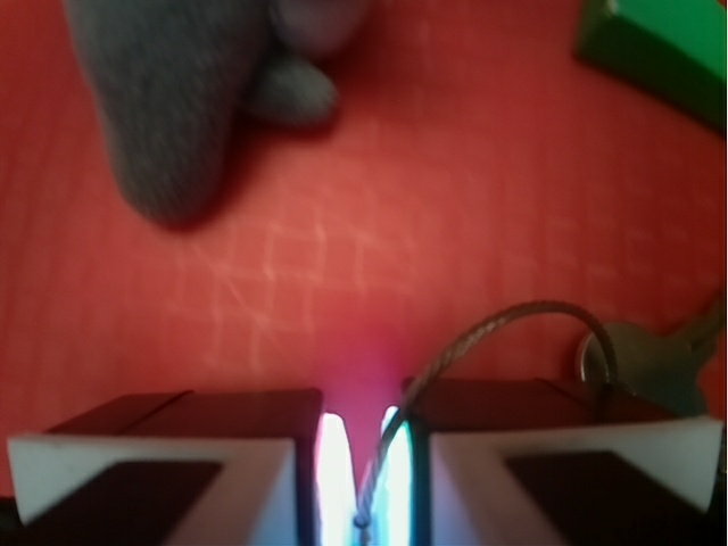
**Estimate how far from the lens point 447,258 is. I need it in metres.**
0.070 meters

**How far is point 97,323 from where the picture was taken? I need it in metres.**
0.067 meters

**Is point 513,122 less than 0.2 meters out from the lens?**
Yes

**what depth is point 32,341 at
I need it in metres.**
0.067 meters

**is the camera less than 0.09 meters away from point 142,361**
Yes

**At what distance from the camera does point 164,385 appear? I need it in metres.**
0.066 meters

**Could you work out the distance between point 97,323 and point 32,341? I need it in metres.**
0.014 meters

